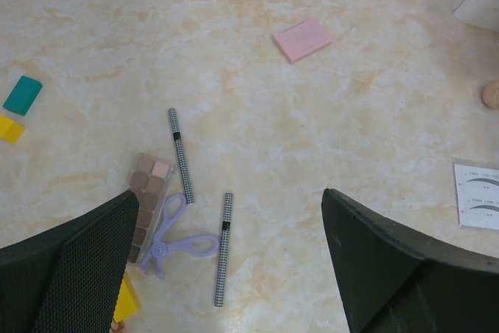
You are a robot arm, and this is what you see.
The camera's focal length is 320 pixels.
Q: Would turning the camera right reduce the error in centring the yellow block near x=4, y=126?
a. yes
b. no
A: b
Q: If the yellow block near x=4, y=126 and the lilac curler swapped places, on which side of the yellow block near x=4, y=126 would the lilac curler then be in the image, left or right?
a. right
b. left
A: b
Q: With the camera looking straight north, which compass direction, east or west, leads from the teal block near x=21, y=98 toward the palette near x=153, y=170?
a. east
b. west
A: a
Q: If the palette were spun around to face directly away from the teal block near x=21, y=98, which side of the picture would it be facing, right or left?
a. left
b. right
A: b
